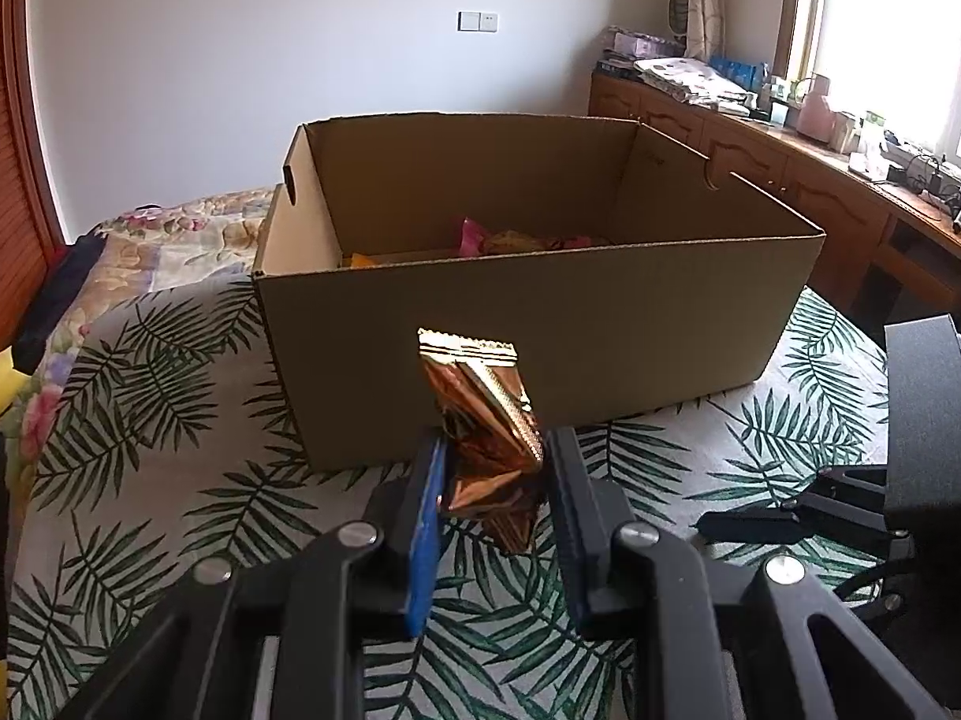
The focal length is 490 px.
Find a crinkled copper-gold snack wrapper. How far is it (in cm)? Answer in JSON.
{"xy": [489, 421], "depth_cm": 11.5}
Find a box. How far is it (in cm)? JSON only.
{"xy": [678, 311], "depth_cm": 23.5}
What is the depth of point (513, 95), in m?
2.039
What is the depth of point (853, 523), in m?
0.154
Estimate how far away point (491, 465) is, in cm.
11.4
